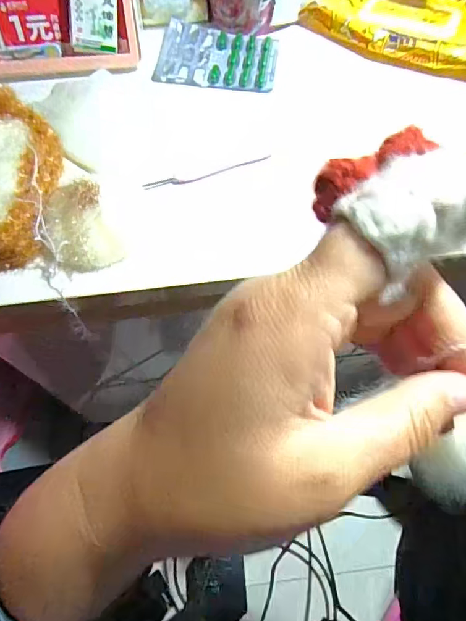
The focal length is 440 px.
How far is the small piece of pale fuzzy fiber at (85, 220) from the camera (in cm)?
33.7
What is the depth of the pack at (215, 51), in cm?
45.3
